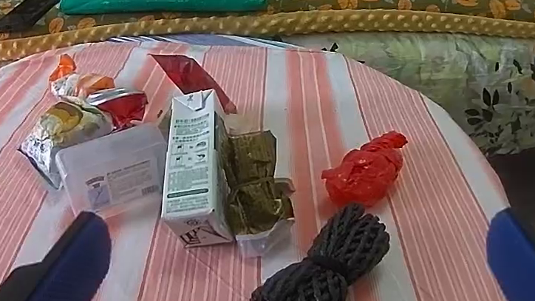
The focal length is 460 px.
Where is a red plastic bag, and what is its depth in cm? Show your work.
Location: (368, 171)
Edges: (358, 149), (383, 196)
Apparent size = √((383 - 358)² + (196 - 149)²) = 53 px
Real size ≈ 4.6 cm
Depth = focal length × real size / apparent size = 460 × 4.6 / 53 = 39.9 cm
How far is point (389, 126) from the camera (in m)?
0.487
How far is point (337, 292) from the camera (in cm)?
25.4
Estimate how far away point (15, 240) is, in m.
0.303
